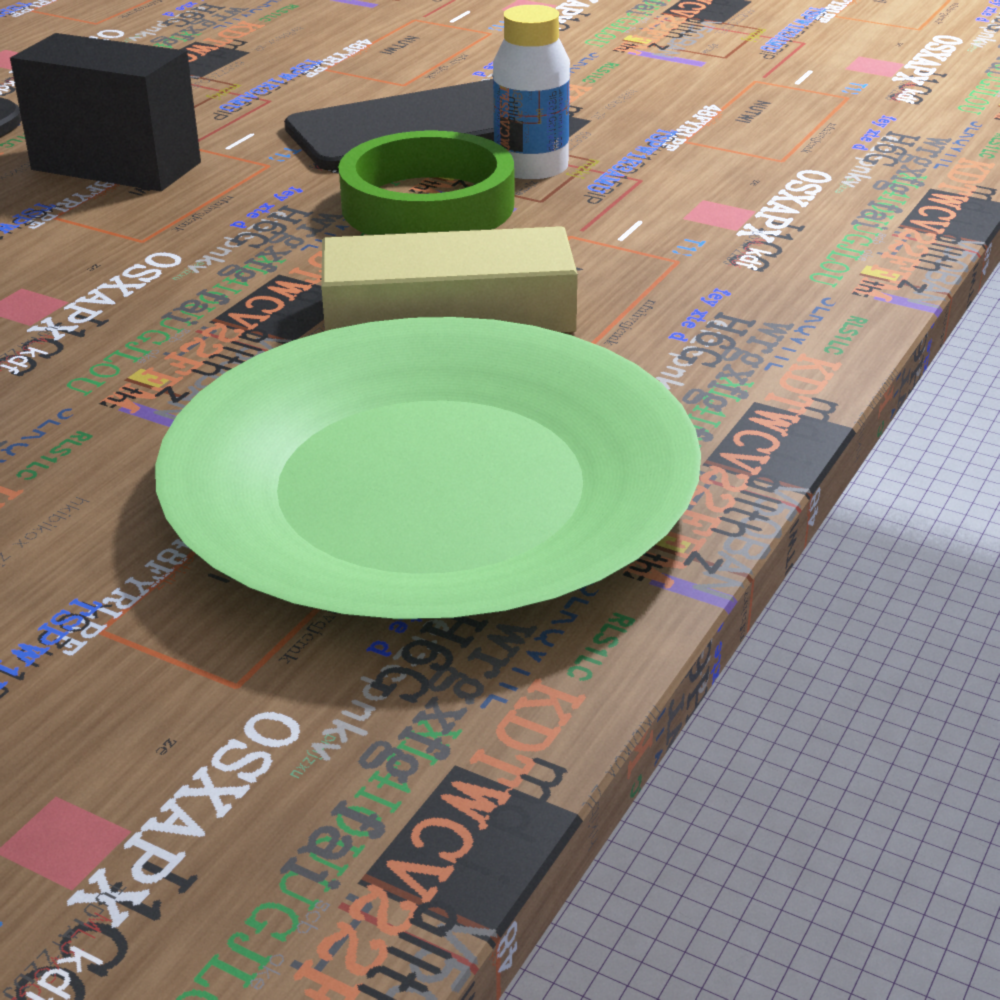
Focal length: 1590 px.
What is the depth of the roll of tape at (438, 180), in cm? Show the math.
Real size ≈ 9.1 cm
Opposite edges: (340, 185), (513, 177)
Size in pixels = √((513 − 340)² + (185 − 177)²) = 173 px
Depth = focal length × real size ÷ size in pixels = 1590 × 9.1 ÷ 173 = 83.6 cm
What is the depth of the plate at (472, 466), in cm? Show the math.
Real size ≈ 21.2 cm
Opposite edges: (156, 473), (700, 461)
Size in pixels = √((700 − 156)² + (473 − 461)²) = 544 px
Depth = focal length × real size ÷ size in pixels = 1590 × 21.2 ÷ 544 = 62.0 cm
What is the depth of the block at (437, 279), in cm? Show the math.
Real size ≈ 11.6 cm
Opposite edges: (322, 279), (576, 279)
Size in pixels = 576 − 322 = 254 px
Depth = focal length × real size ÷ size in pixels = 1590 × 11.6 ÷ 254 = 72.6 cm
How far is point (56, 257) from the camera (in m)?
0.821
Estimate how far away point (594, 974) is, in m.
1.437
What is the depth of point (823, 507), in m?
0.666
